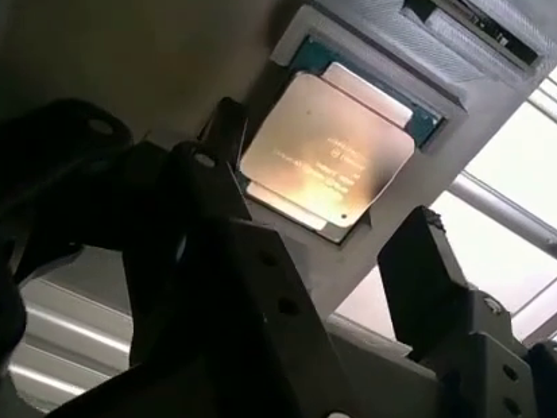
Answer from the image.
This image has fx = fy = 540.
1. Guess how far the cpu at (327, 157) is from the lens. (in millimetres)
155 mm.
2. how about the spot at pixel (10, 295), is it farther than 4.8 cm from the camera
Yes.
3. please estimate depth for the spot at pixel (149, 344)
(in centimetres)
9.2 cm.
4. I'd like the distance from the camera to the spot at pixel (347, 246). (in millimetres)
186 mm.
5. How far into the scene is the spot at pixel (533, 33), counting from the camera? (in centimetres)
12.4 cm.
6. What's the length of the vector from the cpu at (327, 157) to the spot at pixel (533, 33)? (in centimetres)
6.3 cm.
